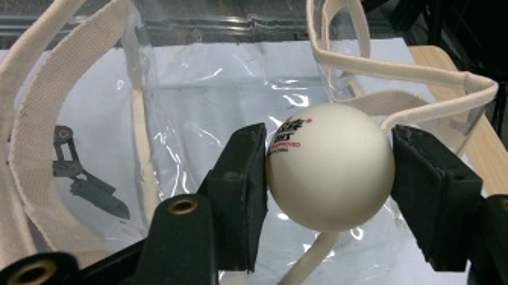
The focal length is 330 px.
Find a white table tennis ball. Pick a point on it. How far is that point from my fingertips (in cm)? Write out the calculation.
Where the fingertips would meet: at (328, 150), depth: about 11.2 cm
White table tennis ball: at (331, 162), depth: about 8.3 cm
Forward = object depth - fingertip depth = 8.3 - 11.2 = -2.9 cm
Right of the fingertips: about -0.2 cm
Down from the fingertips: about 0.1 cm
Total distance = sqrt(forward^2 + right^2 + down^2) = sqrt((-2.9)^2 + (-0.2)^2 + 0.1^2) = 2.9 cm
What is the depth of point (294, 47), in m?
0.41
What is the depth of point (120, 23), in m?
0.18
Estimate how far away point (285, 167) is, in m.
0.09
